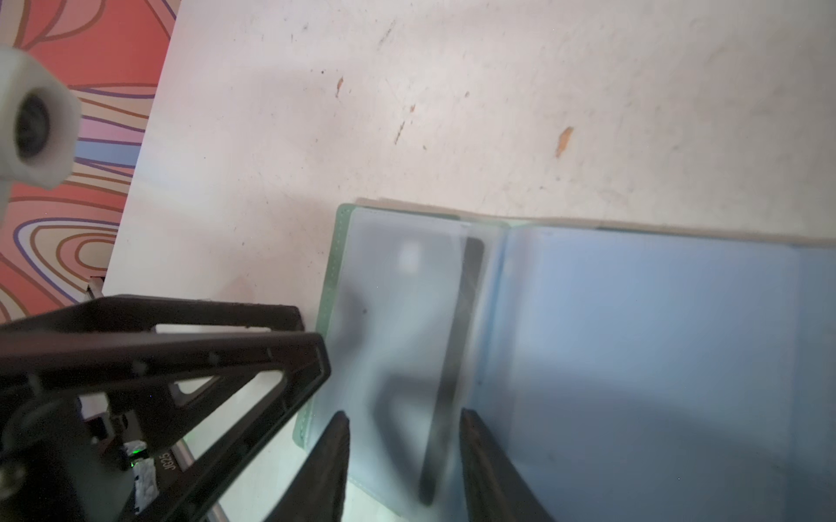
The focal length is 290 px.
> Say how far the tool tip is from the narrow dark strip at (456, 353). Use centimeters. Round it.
Estimated at 3 centimetres.
